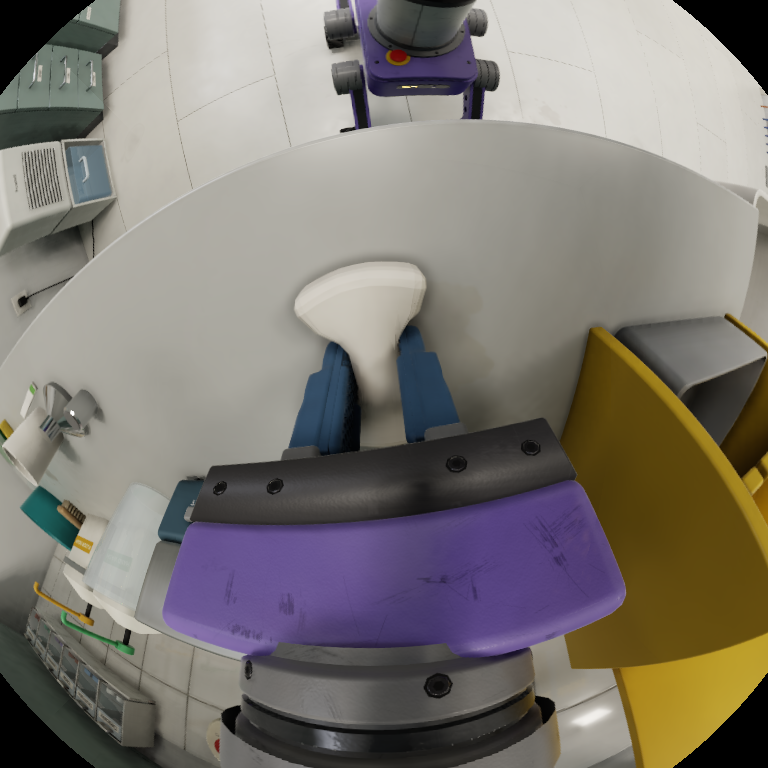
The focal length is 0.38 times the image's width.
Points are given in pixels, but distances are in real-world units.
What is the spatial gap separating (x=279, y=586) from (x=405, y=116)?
3.529 ft

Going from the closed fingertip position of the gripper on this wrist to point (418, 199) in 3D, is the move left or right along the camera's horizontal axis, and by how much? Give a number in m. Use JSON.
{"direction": "right", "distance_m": 0.019}

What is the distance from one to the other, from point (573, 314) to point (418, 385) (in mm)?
121

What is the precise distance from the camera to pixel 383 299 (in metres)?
0.117

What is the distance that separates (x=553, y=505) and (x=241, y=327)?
0.161 m

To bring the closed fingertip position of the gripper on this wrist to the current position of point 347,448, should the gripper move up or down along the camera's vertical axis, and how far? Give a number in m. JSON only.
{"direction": "down", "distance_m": 0.039}

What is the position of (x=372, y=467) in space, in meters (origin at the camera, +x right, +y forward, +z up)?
(-0.003, 0.064, -0.019)

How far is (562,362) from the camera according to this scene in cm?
16.8

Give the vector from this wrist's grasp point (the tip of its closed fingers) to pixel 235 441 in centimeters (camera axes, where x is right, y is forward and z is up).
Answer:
(-11.2, 5.0, -6.0)

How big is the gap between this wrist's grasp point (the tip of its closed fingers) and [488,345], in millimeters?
65

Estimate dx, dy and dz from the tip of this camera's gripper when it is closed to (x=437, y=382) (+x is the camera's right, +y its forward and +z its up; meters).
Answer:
(0.023, -0.052, -0.015)

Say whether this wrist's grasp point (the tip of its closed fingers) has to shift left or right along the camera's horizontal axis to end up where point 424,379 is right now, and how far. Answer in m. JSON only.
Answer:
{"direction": "right", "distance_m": 0.018}

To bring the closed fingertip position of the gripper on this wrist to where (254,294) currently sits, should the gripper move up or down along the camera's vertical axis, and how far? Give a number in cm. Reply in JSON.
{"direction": "up", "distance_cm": 3.2}

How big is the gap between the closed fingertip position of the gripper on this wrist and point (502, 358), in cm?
7.6

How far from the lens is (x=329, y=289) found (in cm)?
11.4

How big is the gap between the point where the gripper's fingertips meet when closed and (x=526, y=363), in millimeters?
95

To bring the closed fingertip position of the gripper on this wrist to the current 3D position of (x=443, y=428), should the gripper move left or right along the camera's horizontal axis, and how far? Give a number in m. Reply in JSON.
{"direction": "right", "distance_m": 0.021}

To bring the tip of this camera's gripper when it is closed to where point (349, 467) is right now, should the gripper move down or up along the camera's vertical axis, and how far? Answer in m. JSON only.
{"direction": "down", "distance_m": 0.035}

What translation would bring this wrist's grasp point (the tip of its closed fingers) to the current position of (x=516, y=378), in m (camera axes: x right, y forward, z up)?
(0.090, 0.022, -0.012)

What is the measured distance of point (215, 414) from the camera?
185mm
